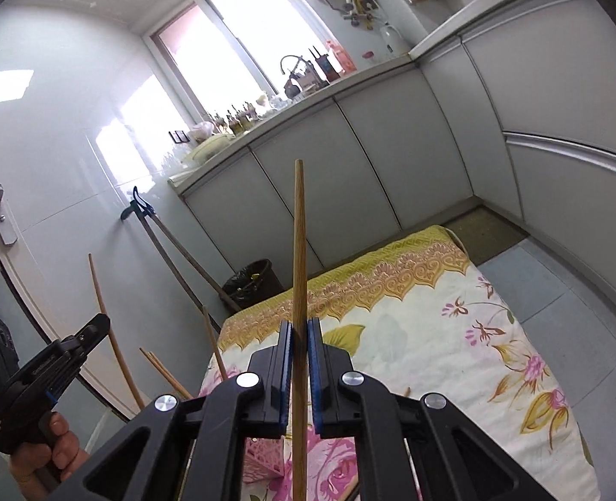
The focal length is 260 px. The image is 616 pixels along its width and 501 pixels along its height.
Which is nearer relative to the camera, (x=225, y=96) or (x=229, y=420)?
(x=229, y=420)

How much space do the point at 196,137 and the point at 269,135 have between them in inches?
29.59

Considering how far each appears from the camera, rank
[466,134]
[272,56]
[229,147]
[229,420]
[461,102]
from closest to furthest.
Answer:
[229,420] < [461,102] < [466,134] < [229,147] < [272,56]

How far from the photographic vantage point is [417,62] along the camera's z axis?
2.638ft

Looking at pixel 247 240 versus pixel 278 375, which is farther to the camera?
pixel 247 240

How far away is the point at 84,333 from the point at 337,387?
0.230m

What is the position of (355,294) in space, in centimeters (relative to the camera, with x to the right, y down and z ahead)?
(9.4, 8.6, 51.7)

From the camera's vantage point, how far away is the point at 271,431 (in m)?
0.063

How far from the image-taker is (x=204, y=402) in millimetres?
65

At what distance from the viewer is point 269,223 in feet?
3.757

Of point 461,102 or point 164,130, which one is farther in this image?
point 164,130

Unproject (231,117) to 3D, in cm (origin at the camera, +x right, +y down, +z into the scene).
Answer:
(-47.8, -84.5, 148.0)

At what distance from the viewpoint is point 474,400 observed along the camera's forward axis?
0.703 ft

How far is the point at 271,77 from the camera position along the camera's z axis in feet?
4.778

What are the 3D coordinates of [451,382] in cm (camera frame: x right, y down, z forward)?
(17.3, 15.4, 25.3)

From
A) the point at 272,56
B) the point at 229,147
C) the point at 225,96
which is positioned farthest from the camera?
the point at 225,96

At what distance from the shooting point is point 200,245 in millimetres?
1111

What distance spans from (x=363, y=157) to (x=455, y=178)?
17.01 inches

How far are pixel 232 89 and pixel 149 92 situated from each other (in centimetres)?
55.8

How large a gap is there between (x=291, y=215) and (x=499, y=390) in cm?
101.1

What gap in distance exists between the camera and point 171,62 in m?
1.387

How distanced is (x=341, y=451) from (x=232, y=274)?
3.524ft

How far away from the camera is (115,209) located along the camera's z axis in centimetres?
71.5
